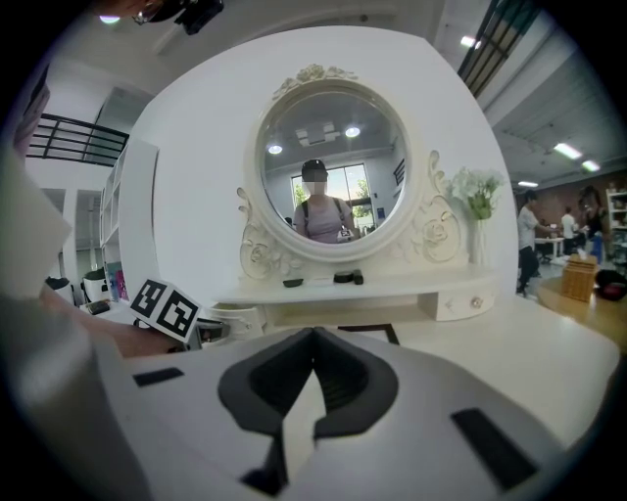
**Distance from the point at [259, 124] to the point at [320, 254]?
[A] 0.734 metres
[B] 0.488 metres**
B

**Quick one: depth of the point at [259, 124]?
[A] 0.188 metres
[B] 0.089 metres
[C] 0.828 metres
[D] 0.394 metres**
D

**Order the point at [436, 343] and the point at [424, 315] by distance to the camera: which is closest?
[A] the point at [436, 343]
[B] the point at [424, 315]**
A

**What distance is the point at [293, 181] from the camera at?
[A] 0.206 metres
[B] 0.881 metres
[C] 0.099 metres
[D] 0.426 metres**
D

**i need the depth for the point at [334, 138]
[A] 0.097 metres
[B] 0.390 metres
[C] 0.195 metres**
B

**Distance of the point at [320, 254] from camera < 0.54 metres?
[A] Yes
[B] No**
A

